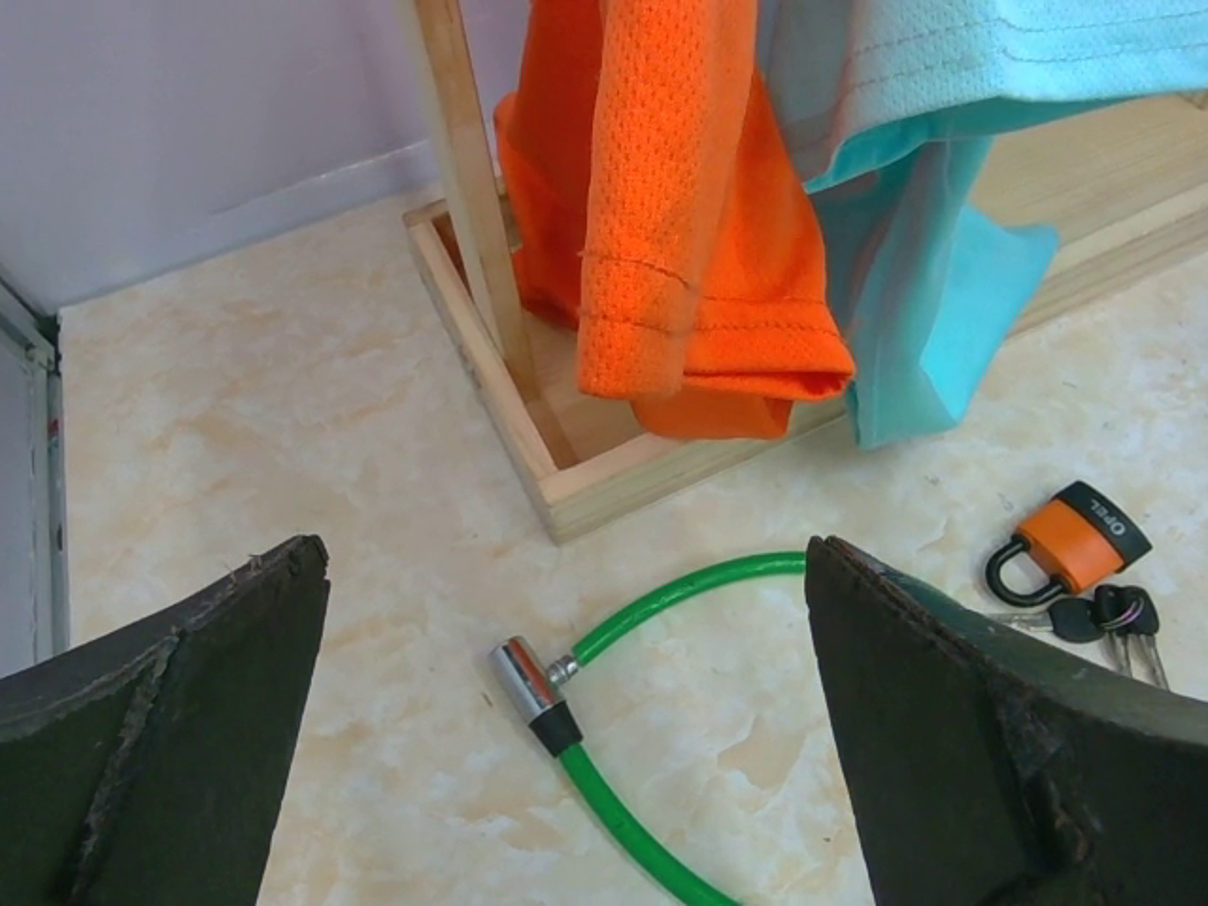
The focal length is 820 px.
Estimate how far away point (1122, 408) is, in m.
0.452
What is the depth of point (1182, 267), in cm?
49.7
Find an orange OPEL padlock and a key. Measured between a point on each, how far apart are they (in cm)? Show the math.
Orange OPEL padlock: at (1082, 538), depth ≈ 39.3 cm
Key: at (1065, 618), depth ≈ 39.0 cm
Gap across the image ≈ 3.9 cm
Depth gap = 39.3 - 39.0 = 0.3 cm
Distance = √(gap across the image² + depth gap²) = √(3.9² + 0.3²) = 3.9 cm
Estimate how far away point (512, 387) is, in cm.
43.9
